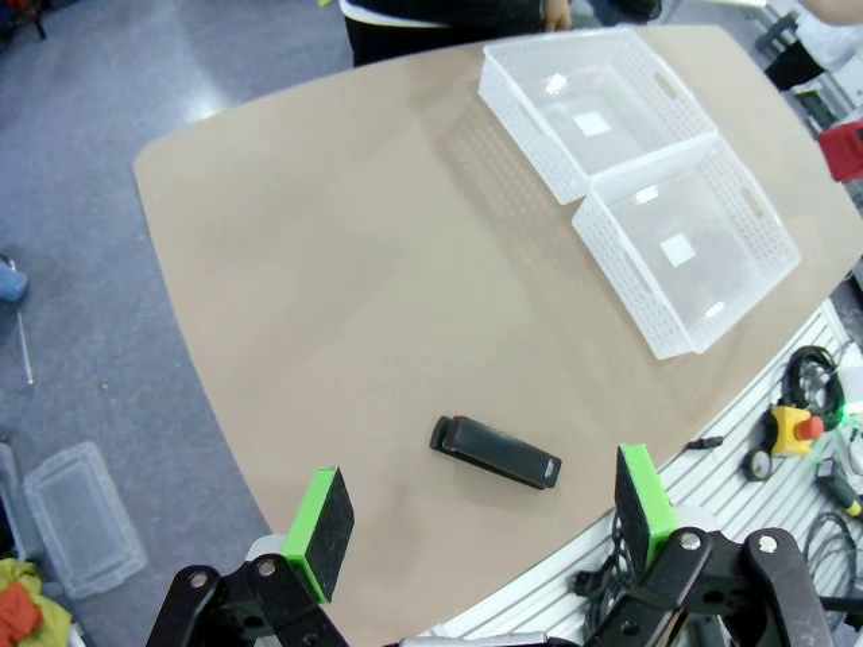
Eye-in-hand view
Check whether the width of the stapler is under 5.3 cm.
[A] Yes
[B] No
A
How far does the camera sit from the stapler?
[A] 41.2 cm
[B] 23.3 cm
A
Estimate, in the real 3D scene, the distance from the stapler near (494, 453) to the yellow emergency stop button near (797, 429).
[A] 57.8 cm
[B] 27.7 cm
A
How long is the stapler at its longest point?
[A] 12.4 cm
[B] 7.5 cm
A
